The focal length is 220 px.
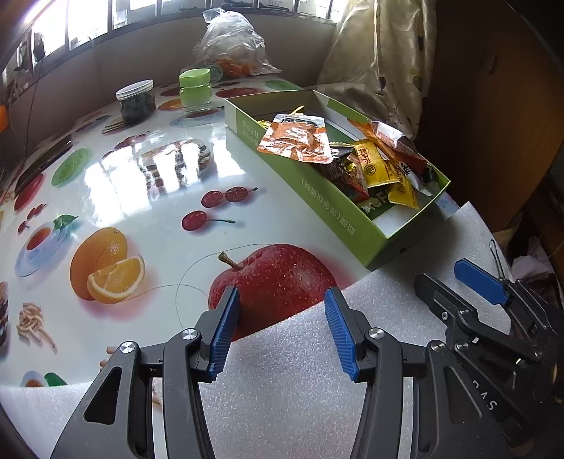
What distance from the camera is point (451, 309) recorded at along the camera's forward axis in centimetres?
9.0

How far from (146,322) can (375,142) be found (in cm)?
25.3

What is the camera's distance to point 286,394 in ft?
0.300

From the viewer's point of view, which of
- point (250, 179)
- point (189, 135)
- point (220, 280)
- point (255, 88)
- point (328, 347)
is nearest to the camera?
point (328, 347)

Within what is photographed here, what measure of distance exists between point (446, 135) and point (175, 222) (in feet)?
3.104

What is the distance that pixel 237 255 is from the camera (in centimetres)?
14.4

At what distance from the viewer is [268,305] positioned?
0.127 m

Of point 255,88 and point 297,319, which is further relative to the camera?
point 255,88

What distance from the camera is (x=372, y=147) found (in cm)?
19.7

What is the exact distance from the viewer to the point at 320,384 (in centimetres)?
9.6

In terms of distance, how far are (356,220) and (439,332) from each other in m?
0.106

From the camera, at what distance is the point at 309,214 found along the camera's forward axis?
6.77 inches

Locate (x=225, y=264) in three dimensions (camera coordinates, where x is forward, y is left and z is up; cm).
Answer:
(14.0, 3.6, -1.8)

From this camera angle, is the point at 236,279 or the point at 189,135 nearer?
the point at 236,279

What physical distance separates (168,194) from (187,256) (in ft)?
0.225

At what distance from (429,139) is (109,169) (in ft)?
2.978

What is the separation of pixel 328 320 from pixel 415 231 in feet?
0.418

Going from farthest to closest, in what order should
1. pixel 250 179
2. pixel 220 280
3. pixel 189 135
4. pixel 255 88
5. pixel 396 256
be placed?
pixel 255 88 > pixel 189 135 > pixel 250 179 > pixel 396 256 > pixel 220 280

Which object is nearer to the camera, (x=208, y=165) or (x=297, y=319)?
(x=297, y=319)

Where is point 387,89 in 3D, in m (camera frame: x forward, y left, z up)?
(0.458, -0.307, 0.422)

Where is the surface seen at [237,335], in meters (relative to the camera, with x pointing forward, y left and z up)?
(0.114, 0.024, -0.056)

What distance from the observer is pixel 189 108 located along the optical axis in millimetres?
280

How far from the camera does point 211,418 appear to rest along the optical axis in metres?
0.079
